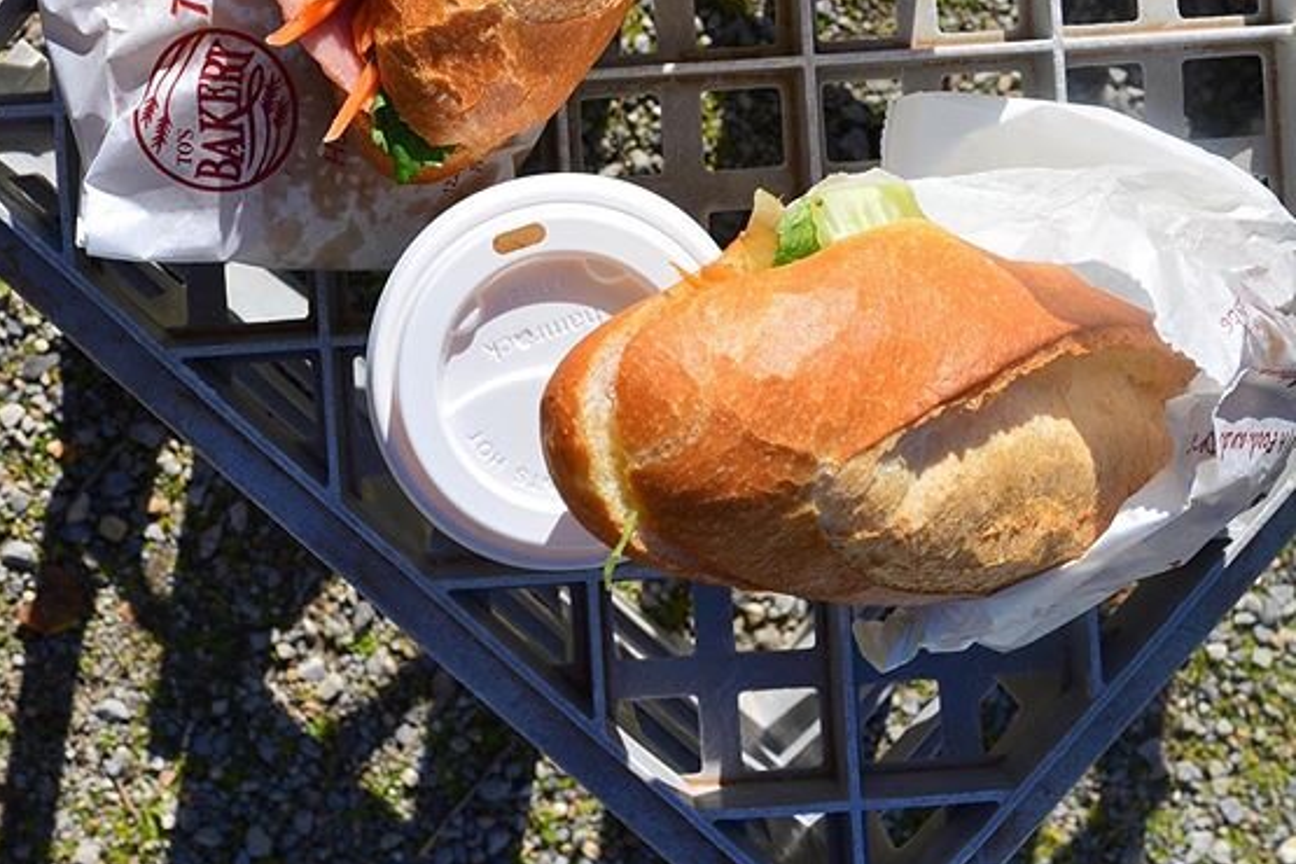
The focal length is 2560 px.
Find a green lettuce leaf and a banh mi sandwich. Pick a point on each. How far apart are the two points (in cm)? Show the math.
Green lettuce leaf: at (841, 213), depth ≈ 58.7 cm
Banh mi sandwich: at (860, 407), depth ≈ 54.6 cm
Difference in the image plane ≈ 4.2 cm
Depth difference = 58.7 - 54.6 = 4.1 cm
Total distance = sqrt(difference in the image plane^2 + depth difference^2) = sqrt(4.2^2 + 4.1^2) = 5.9 cm
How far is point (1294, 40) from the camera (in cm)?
66.3
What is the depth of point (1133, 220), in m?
0.606
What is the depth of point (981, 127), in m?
0.636
